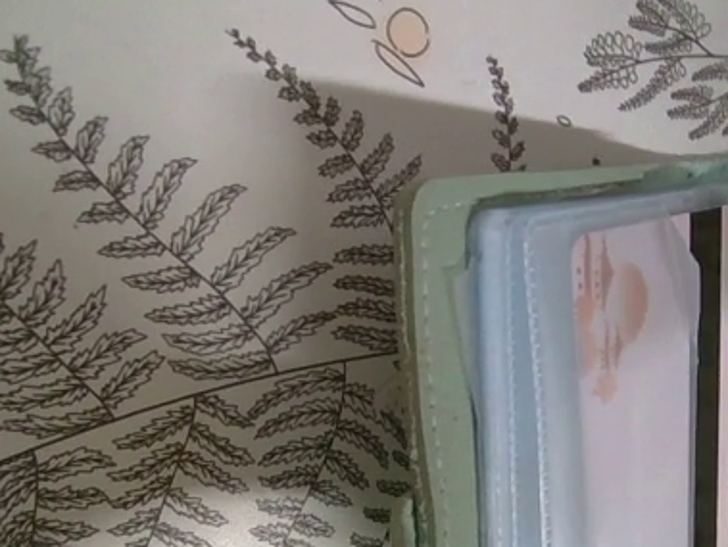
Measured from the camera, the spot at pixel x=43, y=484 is 10.3 centimetres away.
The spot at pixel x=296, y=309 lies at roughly 11.7 centimetres from the camera.
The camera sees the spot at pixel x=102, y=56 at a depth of 10.2 centimetres.
